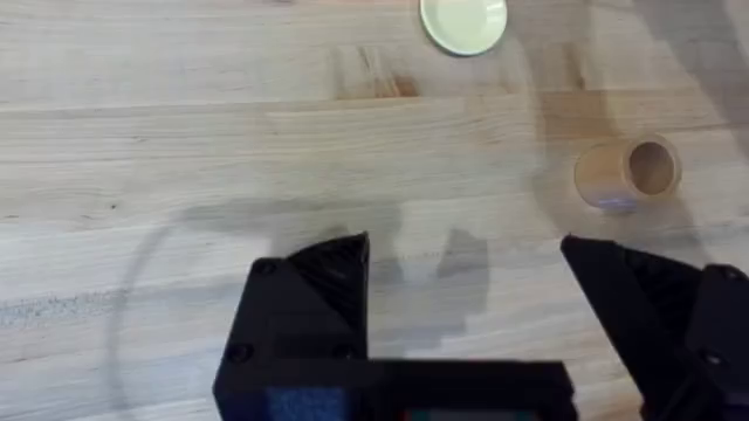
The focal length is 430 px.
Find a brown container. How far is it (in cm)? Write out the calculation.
Pixel: (629, 176)
Opposite edges: (620, 139), (633, 207)
Size in the image = sqrt((633 - 620)**2 + (207 - 139)**2) = 69 px
Actual size ~ 5.8 cm
Depth = focal length * actual size / size in the image = 430 * 5.8 / 69 = 36.1 cm
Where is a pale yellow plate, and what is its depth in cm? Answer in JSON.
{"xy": [465, 25], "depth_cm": 37.9}
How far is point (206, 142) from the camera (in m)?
0.337
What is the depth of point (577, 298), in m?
0.396
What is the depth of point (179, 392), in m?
0.327
